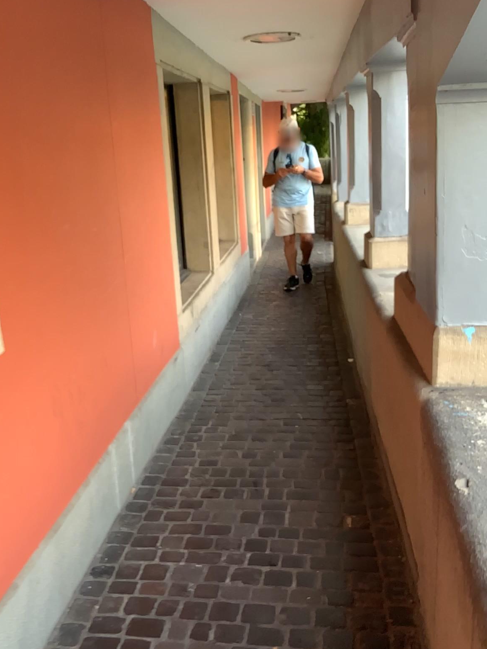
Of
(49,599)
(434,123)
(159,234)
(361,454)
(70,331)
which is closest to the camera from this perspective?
(434,123)

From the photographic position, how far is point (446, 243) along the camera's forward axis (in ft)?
6.55

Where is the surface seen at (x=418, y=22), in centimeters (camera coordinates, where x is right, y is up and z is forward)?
(50, 87, 195)

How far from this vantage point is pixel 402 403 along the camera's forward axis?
2.39m

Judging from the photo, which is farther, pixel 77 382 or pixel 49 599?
pixel 77 382

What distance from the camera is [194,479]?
3.00 metres

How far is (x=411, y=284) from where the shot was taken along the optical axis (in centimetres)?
236

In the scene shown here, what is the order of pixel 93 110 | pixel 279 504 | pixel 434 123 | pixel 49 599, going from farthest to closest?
pixel 279 504 → pixel 93 110 → pixel 49 599 → pixel 434 123

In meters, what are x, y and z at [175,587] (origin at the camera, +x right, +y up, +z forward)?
(-0.23, -0.88, 2.26)

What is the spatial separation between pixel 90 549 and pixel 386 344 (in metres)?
1.40

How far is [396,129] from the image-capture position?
144 inches

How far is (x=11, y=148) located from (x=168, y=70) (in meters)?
2.19

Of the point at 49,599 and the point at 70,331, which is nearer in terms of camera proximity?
the point at 49,599

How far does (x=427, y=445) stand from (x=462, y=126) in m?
0.89

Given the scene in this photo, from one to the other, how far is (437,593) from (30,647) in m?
1.16

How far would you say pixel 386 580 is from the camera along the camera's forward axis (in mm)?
2245

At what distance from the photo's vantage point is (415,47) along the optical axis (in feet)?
6.73

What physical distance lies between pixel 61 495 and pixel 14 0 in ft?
4.96

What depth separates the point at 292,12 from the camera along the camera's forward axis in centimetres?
385

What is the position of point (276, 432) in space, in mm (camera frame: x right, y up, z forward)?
(167, -552, 3456)

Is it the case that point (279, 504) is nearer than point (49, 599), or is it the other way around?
point (49, 599)

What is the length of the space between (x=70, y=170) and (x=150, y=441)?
4.59ft

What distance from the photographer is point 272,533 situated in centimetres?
256
